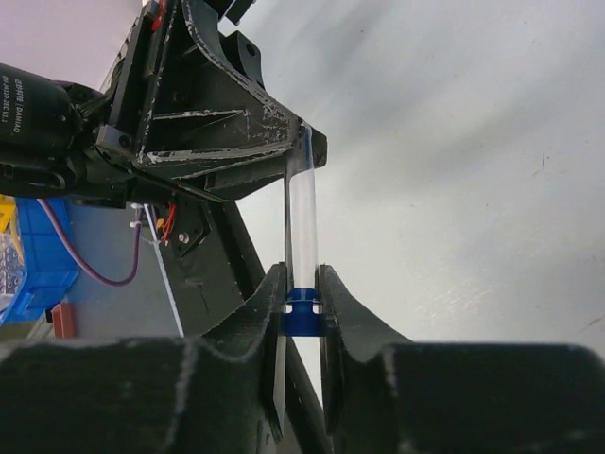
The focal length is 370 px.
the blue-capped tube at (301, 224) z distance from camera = 14 centimeters
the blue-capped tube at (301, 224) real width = 1 centimeter
